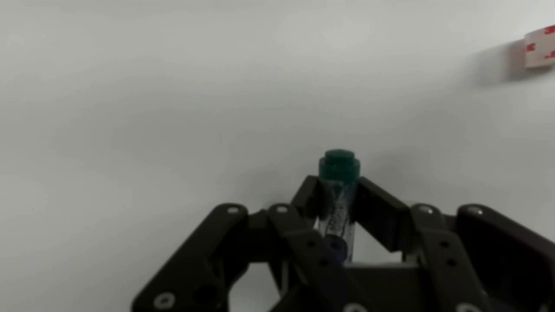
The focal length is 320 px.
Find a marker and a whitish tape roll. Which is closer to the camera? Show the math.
Marker: pixel (338, 196), depth ≈ 15.1 cm
Whitish tape roll: pixel (540, 52), depth ≈ 17.3 cm
Depths: 15.1 < 17.3
Closer to the camera: marker
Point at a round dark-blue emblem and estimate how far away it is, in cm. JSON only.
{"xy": [336, 248], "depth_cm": 9.5}
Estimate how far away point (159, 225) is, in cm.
21.7
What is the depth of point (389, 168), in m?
0.209
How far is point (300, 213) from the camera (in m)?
0.131
